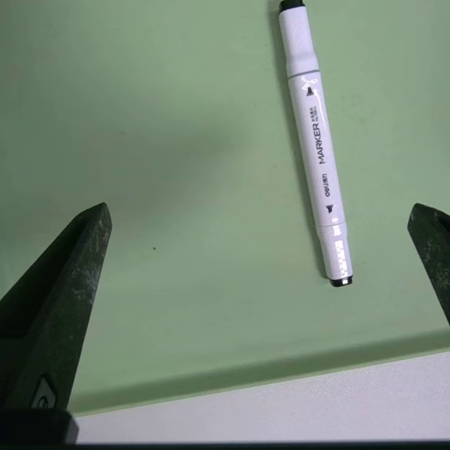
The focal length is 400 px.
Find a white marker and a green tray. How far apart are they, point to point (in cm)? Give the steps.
White marker: pixel (316, 144), depth ≈ 21.0 cm
Green tray: pixel (78, 125), depth ≈ 21.3 cm
Offset across the image ≈ 12.6 cm
Depth offset = 21.3 - 21.0 = 0.3 cm
Distance = sqrt(offset across the image^2 + depth offset^2) = sqrt(12.6^2 + 0.3^2) = 12.6 cm
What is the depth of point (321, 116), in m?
0.21
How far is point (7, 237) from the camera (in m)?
0.22
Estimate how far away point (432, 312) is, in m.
0.25
